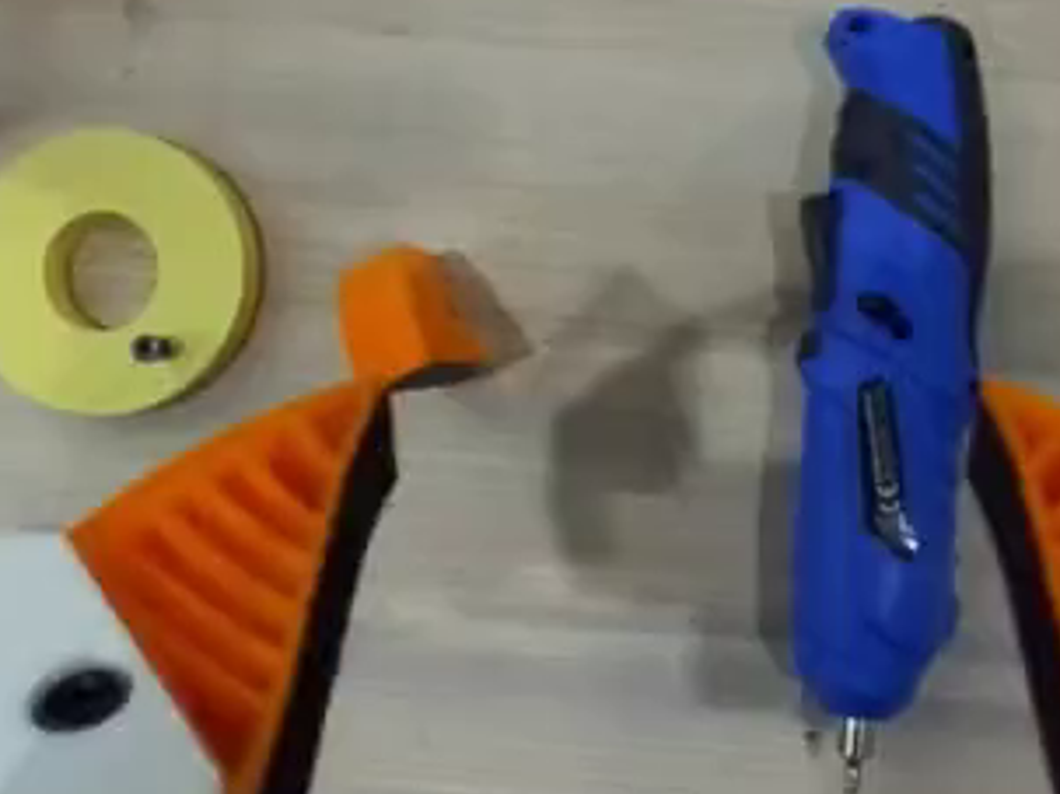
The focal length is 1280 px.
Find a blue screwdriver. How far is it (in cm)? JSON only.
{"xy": [900, 211], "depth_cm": 36.4}
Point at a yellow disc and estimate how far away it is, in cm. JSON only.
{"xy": [92, 176], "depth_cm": 39.5}
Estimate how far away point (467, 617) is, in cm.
40.6
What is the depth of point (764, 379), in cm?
40.3
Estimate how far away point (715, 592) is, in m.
0.403
